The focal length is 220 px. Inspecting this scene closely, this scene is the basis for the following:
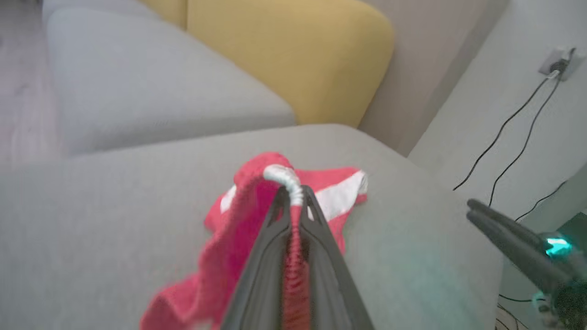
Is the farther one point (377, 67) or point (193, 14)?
point (193, 14)

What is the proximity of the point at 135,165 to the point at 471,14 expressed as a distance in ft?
3.061

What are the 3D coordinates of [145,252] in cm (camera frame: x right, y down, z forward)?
(-13.3, 7.0, 19.8)

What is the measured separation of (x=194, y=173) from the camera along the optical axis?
29.8cm

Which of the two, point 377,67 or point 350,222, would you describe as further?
point 377,67

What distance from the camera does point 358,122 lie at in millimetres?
949

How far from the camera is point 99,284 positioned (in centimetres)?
16.9

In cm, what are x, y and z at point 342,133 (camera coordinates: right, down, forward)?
(12.5, -10.8, 57.8)

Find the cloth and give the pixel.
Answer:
(256,215)

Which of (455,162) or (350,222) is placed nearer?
(350,222)

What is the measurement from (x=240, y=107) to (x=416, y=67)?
0.631 metres

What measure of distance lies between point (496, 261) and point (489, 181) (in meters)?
0.737

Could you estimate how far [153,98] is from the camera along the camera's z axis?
48.0 cm

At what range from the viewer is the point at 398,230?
336mm

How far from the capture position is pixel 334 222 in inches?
10.13

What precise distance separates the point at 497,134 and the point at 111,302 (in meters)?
1.212

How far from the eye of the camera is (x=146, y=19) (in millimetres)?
1014

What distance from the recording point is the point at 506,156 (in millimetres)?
861
